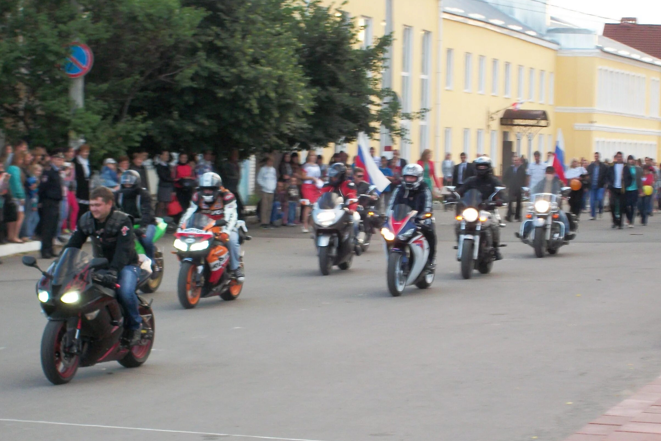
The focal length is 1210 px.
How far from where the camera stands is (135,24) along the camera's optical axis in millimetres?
22510

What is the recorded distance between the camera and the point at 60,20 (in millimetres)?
21473

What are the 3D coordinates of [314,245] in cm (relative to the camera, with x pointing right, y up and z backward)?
(-31, -49, -2350)

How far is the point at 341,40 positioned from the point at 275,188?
476cm

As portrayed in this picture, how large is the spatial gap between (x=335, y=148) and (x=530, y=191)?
19.2 metres

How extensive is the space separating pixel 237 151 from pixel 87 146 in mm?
5716

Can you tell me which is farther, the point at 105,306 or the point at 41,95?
the point at 41,95

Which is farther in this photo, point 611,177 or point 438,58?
point 438,58

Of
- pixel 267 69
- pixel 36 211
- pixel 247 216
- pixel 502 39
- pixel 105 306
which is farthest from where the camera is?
pixel 502 39

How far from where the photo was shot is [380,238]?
2622 cm

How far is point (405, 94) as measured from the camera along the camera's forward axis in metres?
49.3

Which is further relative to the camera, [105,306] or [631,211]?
[631,211]

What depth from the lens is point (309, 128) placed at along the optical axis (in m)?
29.2

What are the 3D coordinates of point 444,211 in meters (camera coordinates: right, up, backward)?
(3.69, 0.30, -39.10)

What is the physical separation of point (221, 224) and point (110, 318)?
4.88 meters

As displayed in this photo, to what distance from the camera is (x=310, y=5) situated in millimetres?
31251

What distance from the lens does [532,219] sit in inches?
829

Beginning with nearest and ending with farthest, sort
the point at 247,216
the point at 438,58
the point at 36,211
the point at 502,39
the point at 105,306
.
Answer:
the point at 105,306, the point at 36,211, the point at 247,216, the point at 438,58, the point at 502,39

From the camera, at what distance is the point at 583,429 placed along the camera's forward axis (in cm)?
673

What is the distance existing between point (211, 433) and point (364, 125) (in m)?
23.7

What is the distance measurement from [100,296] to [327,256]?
8.65 meters

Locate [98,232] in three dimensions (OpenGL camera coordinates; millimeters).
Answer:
(-1863, -93, -9705)

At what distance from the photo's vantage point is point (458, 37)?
179ft
